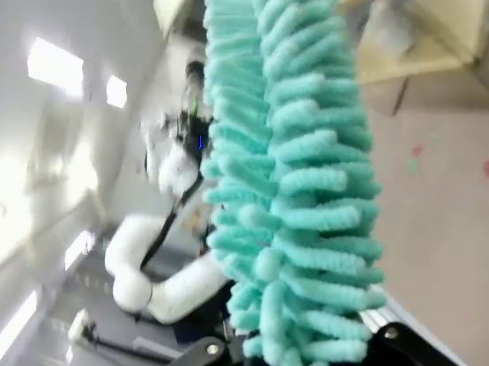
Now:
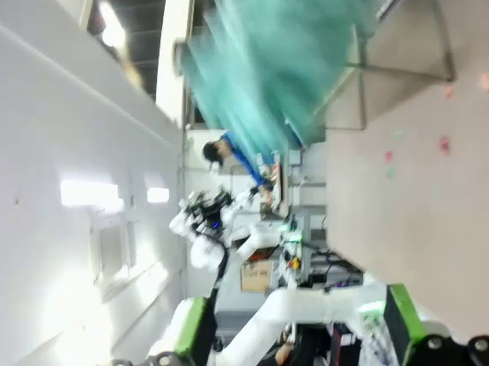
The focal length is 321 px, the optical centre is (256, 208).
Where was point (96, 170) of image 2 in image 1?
[70, 52]
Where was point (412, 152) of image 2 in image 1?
[449, 160]
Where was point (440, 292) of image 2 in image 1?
[436, 299]
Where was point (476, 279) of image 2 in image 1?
[483, 299]
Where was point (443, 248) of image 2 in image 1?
[454, 260]
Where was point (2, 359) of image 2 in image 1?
out of view
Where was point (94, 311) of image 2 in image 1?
[19, 199]
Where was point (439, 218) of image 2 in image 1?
[458, 231]
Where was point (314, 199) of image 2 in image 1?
hidden
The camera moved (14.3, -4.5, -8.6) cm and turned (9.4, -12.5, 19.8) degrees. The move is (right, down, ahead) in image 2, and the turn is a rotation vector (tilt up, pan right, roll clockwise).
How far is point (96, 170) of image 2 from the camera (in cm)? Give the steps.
In image 1: (70, 52)
Lens distortion: too large to triangulate
Depth ≈ 258.7 cm
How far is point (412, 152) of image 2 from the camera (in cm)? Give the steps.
In image 1: (449, 160)
Lens distortion: too large to triangulate
Depth ≈ 55.3 cm
